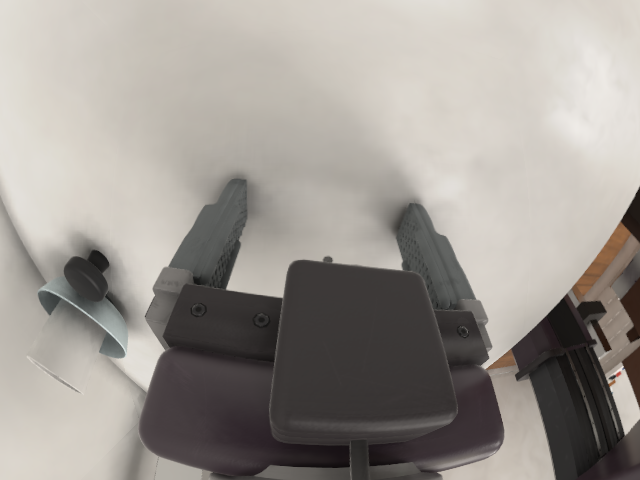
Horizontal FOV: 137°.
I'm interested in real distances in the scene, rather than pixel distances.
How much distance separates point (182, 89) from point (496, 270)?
25.7cm

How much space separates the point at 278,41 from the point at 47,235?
0.953ft

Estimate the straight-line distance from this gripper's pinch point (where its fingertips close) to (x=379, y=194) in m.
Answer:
0.032

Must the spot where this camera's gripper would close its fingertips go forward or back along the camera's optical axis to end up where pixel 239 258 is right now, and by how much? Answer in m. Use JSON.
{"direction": "forward", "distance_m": 0.028}

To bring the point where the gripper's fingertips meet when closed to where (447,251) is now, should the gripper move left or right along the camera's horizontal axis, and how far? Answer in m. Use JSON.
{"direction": "right", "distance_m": 0.058}

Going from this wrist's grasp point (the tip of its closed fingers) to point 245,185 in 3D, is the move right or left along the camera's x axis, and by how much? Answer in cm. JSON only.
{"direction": "left", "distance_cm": 4.5}

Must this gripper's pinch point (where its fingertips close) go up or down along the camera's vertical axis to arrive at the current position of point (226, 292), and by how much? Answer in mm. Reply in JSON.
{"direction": "down", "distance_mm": 33}

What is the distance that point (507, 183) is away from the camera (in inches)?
5.53

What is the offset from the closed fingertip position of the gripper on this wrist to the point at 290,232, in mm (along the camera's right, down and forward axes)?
(-23, 13, 12)

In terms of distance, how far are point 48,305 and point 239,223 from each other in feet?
0.988

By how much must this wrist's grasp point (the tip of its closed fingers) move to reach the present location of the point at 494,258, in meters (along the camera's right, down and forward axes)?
(0.136, 0.033, 0.025)

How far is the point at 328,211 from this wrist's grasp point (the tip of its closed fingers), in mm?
2

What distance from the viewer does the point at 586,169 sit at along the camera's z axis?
0.409ft

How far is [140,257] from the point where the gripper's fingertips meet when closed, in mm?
161

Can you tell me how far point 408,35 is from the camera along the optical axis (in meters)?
0.094

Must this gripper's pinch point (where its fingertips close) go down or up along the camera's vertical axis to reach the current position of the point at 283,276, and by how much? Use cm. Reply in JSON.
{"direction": "down", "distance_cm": 4.5}

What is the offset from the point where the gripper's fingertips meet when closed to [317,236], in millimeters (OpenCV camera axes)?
(-6, 16, 14)

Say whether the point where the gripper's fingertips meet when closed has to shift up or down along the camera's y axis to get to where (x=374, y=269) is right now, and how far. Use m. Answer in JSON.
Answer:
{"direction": "down", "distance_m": 0.024}

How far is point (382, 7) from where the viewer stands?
8.6 centimetres

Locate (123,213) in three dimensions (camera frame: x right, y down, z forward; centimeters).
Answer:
(-14.5, -2.0, 16.0)
